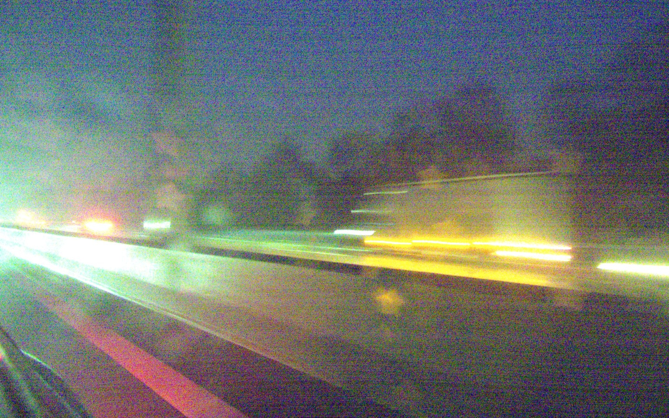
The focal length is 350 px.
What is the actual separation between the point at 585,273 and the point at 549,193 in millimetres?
2909

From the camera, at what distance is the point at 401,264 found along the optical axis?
16717 millimetres

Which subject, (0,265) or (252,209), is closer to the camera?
(252,209)

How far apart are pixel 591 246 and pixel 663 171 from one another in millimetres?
25307

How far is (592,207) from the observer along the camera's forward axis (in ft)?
39.3

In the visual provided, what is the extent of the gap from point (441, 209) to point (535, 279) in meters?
4.39

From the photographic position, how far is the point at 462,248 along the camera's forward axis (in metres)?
14.8

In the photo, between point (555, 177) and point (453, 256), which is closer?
point (555, 177)

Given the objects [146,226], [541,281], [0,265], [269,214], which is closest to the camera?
[269,214]

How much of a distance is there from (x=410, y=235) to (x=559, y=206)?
6193 mm

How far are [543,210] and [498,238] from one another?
73.9 inches

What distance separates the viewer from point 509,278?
1353cm

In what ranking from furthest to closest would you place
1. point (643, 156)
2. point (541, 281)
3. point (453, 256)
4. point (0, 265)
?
point (643, 156) > point (453, 256) > point (541, 281) > point (0, 265)

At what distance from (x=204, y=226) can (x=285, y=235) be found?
2100 centimetres

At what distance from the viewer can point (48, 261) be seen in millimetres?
10704

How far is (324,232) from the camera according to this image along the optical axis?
134 feet

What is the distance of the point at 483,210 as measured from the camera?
14228mm

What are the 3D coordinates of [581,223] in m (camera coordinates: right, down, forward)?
(8.77, 0.54, 12.09)

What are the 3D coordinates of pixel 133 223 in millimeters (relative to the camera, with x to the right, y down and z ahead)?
(-43074, 3268, 76541)

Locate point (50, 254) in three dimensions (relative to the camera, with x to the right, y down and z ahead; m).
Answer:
(-8.84, 1.45, 11.03)

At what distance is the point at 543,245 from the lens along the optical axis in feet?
42.2

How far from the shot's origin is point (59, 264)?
9.77 metres

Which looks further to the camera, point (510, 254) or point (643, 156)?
point (643, 156)
